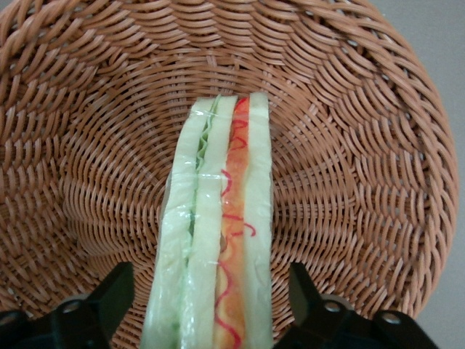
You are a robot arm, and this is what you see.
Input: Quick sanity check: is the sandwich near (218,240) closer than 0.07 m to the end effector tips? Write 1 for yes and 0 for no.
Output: 1
